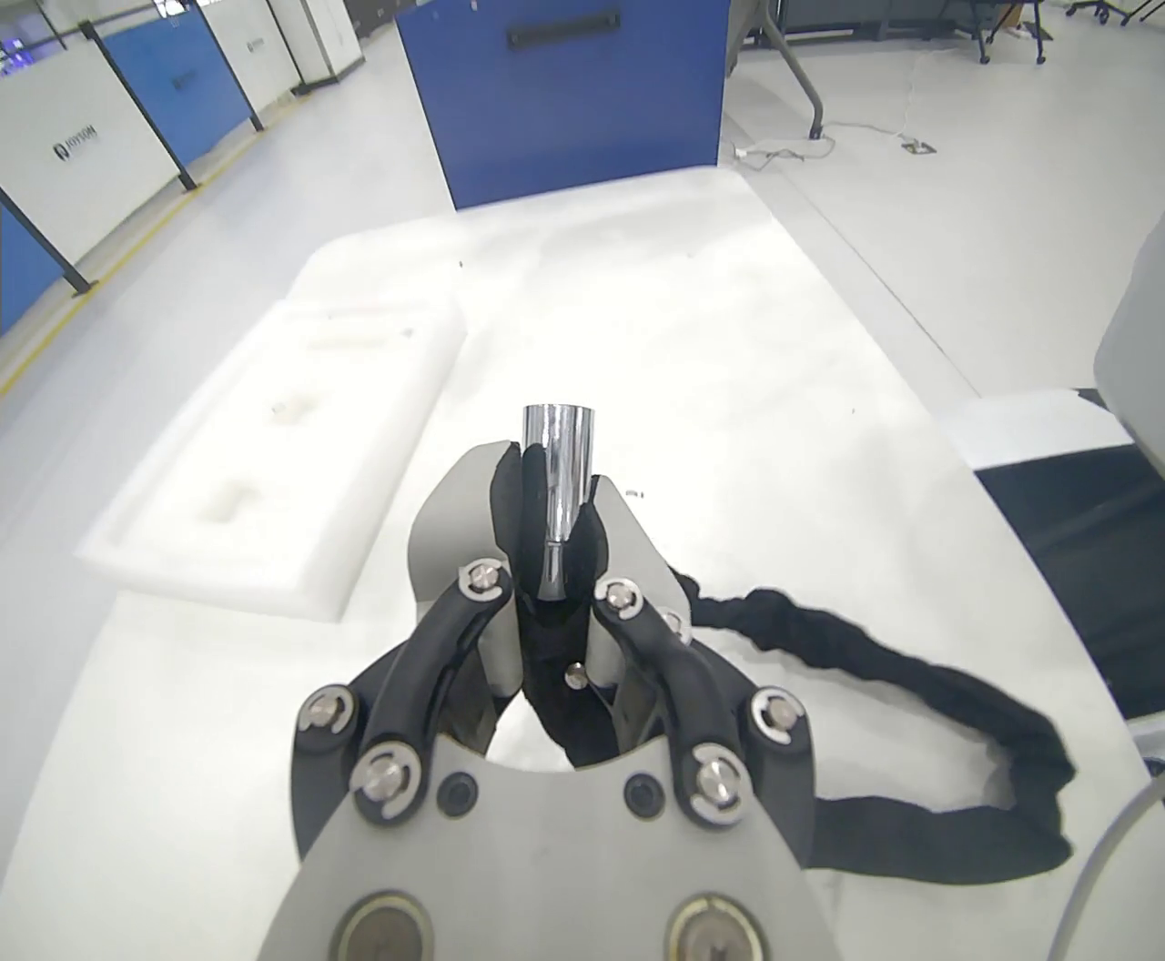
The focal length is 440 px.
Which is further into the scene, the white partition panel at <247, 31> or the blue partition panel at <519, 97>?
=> white partition panel
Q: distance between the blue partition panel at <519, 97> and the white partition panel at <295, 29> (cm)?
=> 623.8
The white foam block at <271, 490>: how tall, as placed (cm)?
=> 3.9
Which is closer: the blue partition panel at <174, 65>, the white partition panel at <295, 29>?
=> blue partition panel
